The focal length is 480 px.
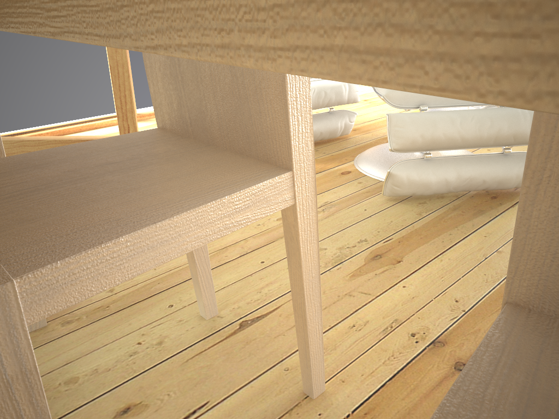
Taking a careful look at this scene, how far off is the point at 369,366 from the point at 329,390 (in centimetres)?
10

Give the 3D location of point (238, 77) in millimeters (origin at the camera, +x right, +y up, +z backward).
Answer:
(-55, 160, -660)

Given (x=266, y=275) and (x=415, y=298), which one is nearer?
(x=415, y=298)

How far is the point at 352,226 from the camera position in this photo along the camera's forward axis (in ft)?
4.86

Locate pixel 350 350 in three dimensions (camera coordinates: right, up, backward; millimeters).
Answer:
(142, -310, -963)

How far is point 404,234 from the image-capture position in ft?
4.66

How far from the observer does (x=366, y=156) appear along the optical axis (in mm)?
2011

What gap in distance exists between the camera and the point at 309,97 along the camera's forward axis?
0.63 meters

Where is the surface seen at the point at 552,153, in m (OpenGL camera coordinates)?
(0.17, 0.03, -0.30)

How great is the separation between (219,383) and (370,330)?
1.09 feet

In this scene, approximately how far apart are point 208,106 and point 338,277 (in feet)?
2.10

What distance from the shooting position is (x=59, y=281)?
17.3 inches

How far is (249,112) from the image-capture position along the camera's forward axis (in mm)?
671

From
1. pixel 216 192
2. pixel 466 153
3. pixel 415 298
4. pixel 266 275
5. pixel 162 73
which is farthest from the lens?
pixel 466 153

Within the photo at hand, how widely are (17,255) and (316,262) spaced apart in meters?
0.42

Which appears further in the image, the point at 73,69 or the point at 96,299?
the point at 73,69

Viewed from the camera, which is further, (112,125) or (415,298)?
(112,125)

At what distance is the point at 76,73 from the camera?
6.72 ft

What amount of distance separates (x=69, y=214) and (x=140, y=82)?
2446 mm

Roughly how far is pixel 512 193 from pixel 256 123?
1336 millimetres

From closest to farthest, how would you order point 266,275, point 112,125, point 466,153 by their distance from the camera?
point 266,275, point 466,153, point 112,125

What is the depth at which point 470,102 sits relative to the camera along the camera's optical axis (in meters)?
1.65

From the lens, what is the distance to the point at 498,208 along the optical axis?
1579mm
